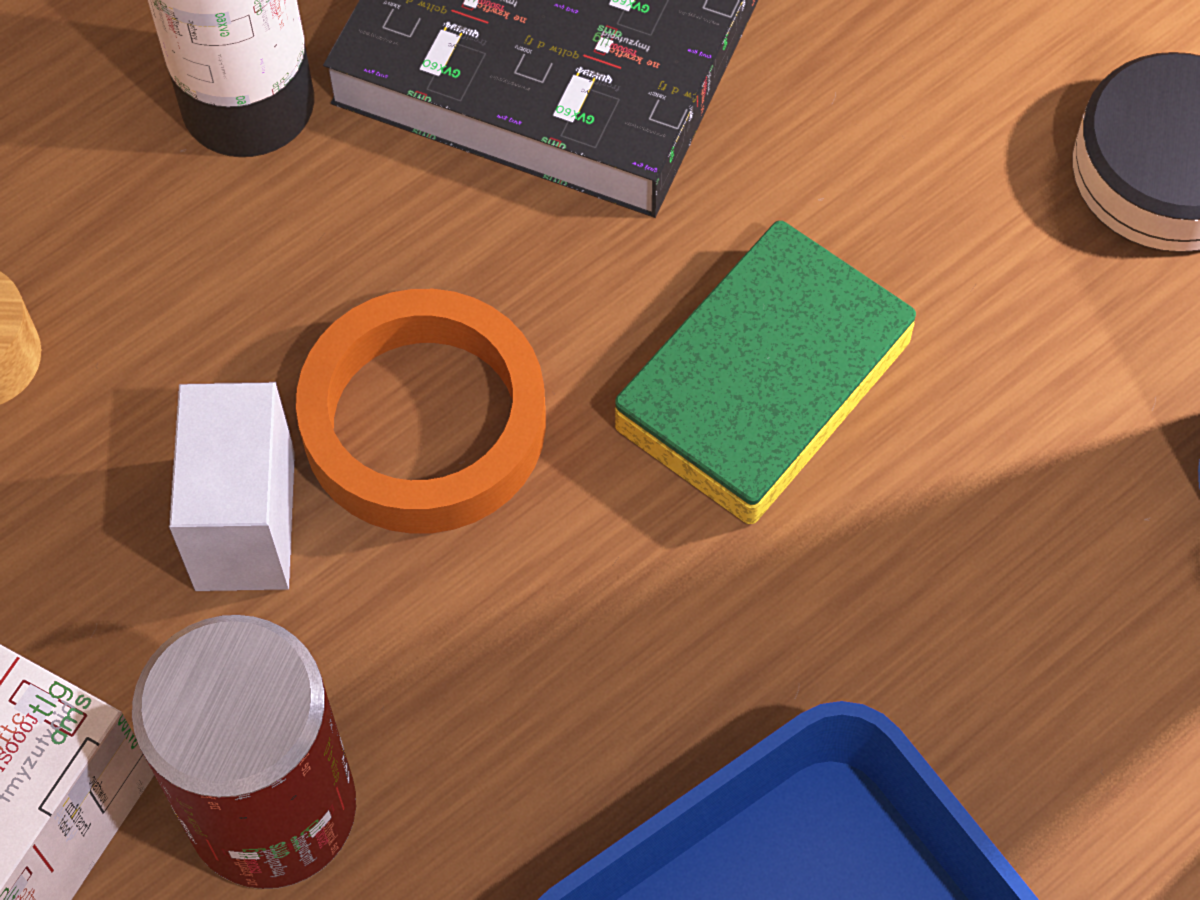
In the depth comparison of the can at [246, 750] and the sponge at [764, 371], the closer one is the can.
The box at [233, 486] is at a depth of ninety-two centimetres.
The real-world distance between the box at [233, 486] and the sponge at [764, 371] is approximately twenty-two centimetres.
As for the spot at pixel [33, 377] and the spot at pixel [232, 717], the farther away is the spot at pixel [33, 377].
